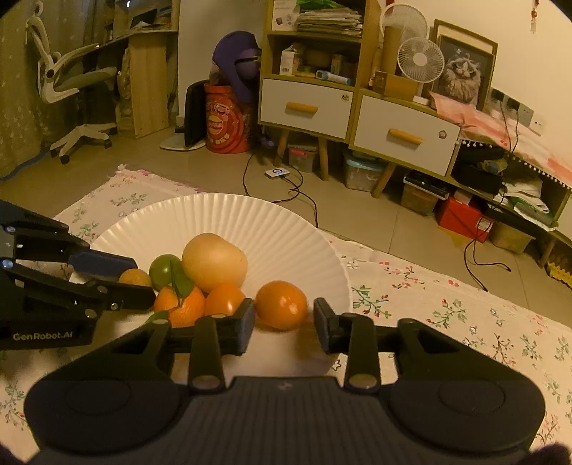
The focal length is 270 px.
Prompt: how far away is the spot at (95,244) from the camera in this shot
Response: Estimated at 18.8 cm.

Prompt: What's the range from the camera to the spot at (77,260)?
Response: The spot at (77,260) sits about 14.4 cm away.

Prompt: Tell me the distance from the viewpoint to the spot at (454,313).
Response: Looks like 21.3 cm.

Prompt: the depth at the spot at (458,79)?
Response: Maybe 76.4 cm.

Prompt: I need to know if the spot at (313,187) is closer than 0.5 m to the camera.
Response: Nope

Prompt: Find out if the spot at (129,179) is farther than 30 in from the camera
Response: Nope

